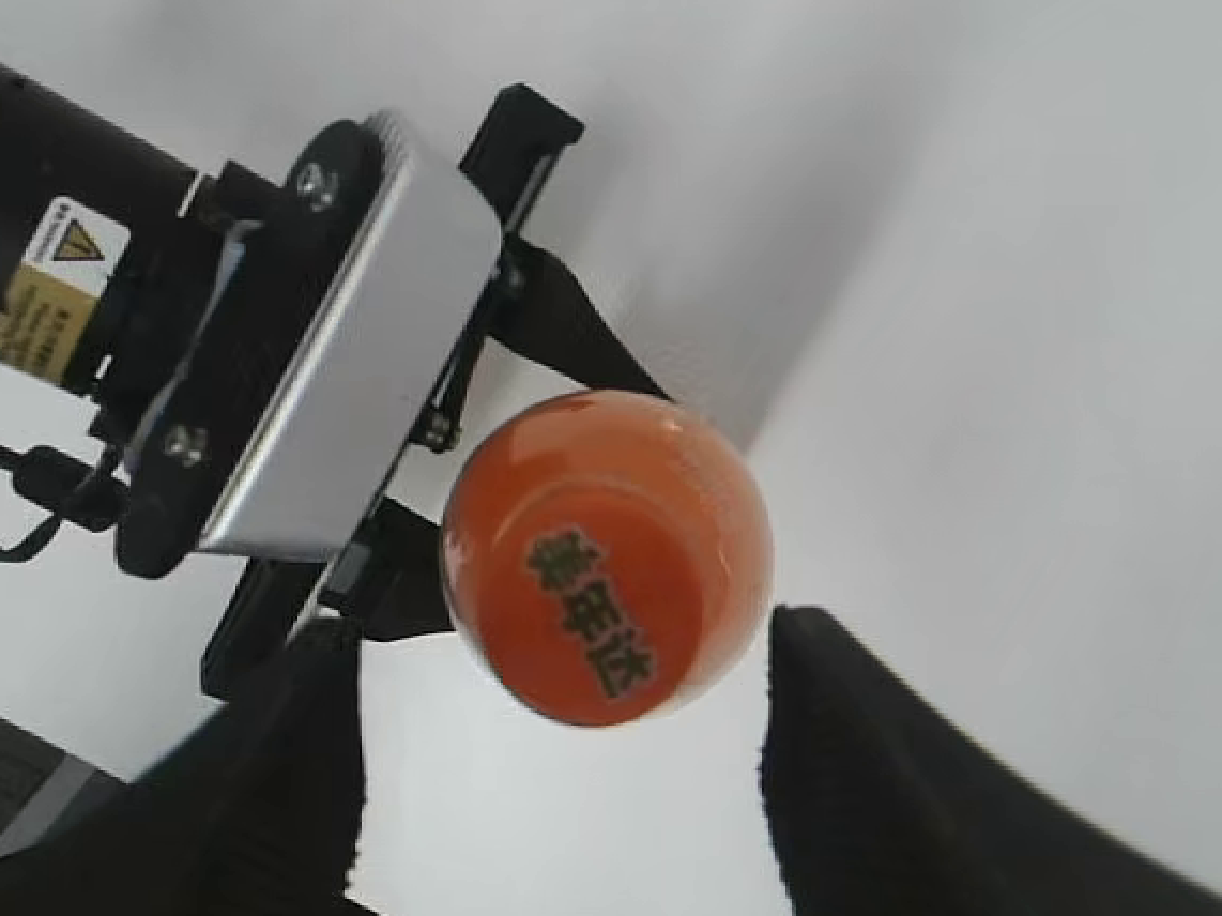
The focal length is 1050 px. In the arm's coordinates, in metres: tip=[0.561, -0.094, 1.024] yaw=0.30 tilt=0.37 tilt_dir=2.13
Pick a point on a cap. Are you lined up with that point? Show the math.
Cap: at (608, 557)
Spot straight below the gripper: (568, 689)
Offset right in the image: about 0.005 m
Offset up in the image: about 0.015 m
Image right, in the arm's axes = (cos(yaw), sin(yaw)) = (cos(0.30), sin(0.30)) = (0.955, 0.296)
Image up, in the arm's axes = (-sin(yaw), cos(yaw)) = (-0.296, 0.955)
Move = offset right * image right + offset up * image up = 0.005 * (0.955, 0.296) + 0.015 * (-0.296, 0.955) = (0.000, 0.016) m
Target = tip + move = (0.561, -0.094) + (0.000, 0.016) = (0.561, -0.078) m
Distance to move = sqrt(0.000^2 + 0.016^2) = 0.016 m
Lined up (within 0.02 m)? 0.016 < 0.02, so yes
